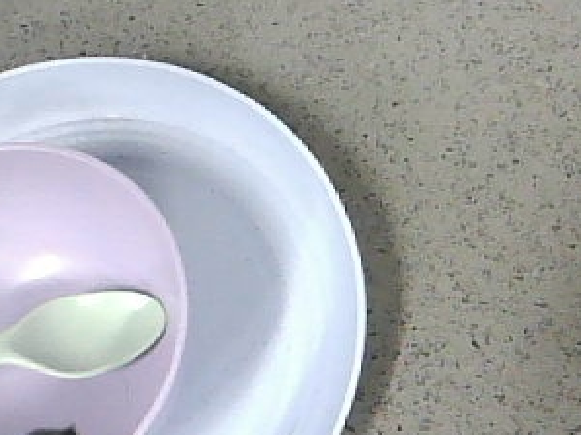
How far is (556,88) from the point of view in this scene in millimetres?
404

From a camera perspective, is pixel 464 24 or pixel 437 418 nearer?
pixel 437 418

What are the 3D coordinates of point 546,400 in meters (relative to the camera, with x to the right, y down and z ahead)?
(0.095, 0.068, 0.349)

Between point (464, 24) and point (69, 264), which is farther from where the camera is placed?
point (464, 24)

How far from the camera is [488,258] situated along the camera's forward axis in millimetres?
377

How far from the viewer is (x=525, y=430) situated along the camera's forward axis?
0.346 meters

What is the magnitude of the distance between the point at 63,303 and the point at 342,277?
0.354ft

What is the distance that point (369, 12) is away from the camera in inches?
17.13

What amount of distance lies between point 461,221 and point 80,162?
0.484ft

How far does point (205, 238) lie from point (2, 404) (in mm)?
98

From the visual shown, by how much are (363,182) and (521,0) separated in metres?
0.112

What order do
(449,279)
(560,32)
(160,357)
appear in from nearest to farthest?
(160,357) < (449,279) < (560,32)

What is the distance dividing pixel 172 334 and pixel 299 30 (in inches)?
6.52

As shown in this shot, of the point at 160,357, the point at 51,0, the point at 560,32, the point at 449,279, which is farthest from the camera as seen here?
the point at 51,0

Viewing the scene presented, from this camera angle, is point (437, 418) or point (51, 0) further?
point (51, 0)

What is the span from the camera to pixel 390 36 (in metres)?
0.428

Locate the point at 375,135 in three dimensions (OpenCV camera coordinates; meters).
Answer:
(0.036, -0.035, 0.408)

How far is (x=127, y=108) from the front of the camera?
1.356ft

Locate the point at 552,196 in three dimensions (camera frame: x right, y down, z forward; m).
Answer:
(0.106, -0.009, 0.384)

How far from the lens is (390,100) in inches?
16.30

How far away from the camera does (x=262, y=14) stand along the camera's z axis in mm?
443

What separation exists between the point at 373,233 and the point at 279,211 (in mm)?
39

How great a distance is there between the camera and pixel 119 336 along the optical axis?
1.206ft
